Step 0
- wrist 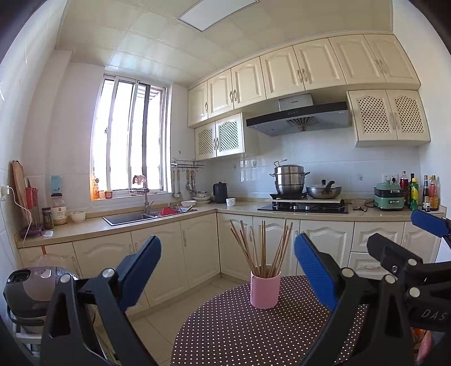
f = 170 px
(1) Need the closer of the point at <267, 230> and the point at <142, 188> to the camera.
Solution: the point at <267, 230>
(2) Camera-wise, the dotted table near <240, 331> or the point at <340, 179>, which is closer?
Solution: the dotted table near <240, 331>
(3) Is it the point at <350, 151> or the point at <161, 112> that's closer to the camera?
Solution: the point at <350, 151>
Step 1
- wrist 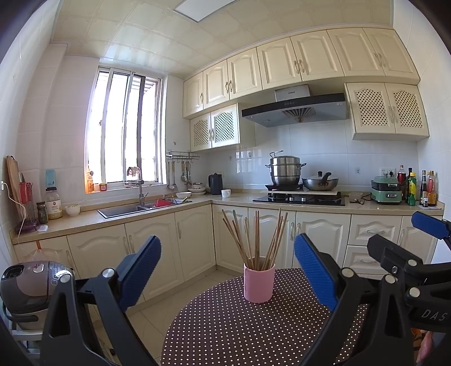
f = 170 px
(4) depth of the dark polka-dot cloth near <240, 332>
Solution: 0.28 meters
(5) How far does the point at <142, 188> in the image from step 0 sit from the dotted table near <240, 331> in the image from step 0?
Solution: 1.54 meters
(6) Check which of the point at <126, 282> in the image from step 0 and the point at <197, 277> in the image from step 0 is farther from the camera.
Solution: the point at <197, 277> in the image from step 0
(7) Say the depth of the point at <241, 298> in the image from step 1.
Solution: 0.40 meters
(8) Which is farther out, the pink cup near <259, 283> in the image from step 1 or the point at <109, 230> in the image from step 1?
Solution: the point at <109, 230> in the image from step 1
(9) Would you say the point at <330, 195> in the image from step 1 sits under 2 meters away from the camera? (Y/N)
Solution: Y
